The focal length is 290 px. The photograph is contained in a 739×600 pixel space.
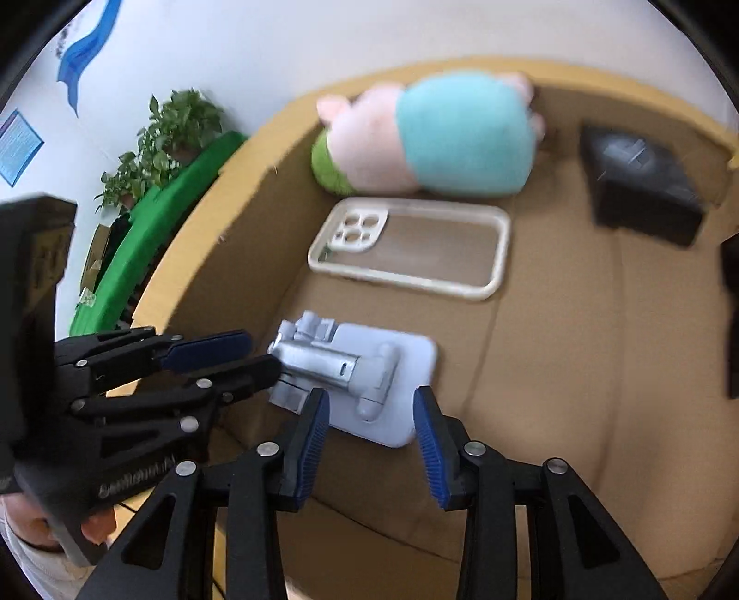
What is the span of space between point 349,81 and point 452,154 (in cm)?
66.0

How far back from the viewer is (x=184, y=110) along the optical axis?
60.6 cm

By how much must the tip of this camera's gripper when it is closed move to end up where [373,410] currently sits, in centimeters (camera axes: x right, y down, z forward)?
(0.1, 0.9, 1.1)

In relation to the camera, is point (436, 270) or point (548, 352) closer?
point (548, 352)

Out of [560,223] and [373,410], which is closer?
[373,410]

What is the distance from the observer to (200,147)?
30.86 inches

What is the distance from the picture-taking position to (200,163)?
0.77 m

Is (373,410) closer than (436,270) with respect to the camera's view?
Yes

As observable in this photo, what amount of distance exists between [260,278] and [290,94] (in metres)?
0.82

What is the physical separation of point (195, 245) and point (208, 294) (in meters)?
0.29

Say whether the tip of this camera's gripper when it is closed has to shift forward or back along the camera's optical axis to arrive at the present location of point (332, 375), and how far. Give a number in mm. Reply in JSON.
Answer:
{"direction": "forward", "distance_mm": 23}

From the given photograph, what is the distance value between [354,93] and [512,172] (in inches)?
19.96

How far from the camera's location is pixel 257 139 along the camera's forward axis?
21.13 inches

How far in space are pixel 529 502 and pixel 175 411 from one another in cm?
13.6

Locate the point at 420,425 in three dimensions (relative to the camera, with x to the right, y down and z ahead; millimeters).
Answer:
(19, 39, 99)

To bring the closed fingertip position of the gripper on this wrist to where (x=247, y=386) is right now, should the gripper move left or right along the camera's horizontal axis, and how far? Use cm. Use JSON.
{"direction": "left", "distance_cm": 6.2}

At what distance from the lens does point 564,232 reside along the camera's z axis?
160 mm

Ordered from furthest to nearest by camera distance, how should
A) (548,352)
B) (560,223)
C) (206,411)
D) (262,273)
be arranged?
(262,273), (560,223), (548,352), (206,411)

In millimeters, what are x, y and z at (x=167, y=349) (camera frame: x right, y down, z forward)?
(-117, 17, 135)

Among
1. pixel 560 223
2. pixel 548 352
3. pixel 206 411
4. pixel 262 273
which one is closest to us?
pixel 206 411

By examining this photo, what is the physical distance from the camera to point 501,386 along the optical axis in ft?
0.46

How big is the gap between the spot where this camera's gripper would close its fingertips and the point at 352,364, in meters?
0.03

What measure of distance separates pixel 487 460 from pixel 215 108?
3.874 feet

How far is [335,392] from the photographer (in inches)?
6.14

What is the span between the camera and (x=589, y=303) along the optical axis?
0.13m

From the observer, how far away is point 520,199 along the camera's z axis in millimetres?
185

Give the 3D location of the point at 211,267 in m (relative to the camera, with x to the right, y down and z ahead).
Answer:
(-0.107, -0.036, 0.170)
